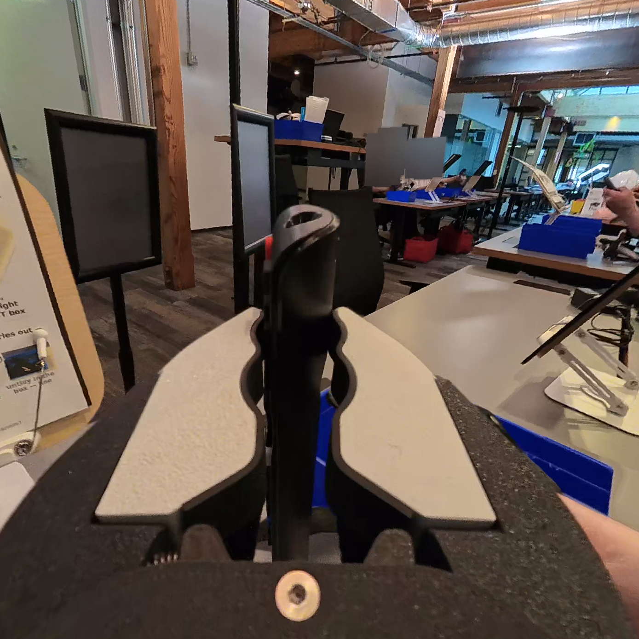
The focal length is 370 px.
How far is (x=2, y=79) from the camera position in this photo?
3.354m

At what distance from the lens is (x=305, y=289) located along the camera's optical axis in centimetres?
11.1

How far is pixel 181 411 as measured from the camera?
81mm

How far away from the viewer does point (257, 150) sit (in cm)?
89.0

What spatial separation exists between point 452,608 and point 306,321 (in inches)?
3.20

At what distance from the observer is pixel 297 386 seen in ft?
0.415

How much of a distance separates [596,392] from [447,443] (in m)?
0.830

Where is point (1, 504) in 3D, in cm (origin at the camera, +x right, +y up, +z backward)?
(-33.7, -19.6, -36.5)

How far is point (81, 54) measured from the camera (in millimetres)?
3244

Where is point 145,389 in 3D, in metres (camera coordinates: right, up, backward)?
(-0.042, -0.017, -0.085)

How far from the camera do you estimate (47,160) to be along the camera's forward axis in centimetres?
358.8

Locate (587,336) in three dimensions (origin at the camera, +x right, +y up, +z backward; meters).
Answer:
(0.584, -0.041, -0.844)

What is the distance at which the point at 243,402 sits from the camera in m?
0.084

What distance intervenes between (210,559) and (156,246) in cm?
97.2

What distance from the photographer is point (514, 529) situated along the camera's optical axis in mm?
62
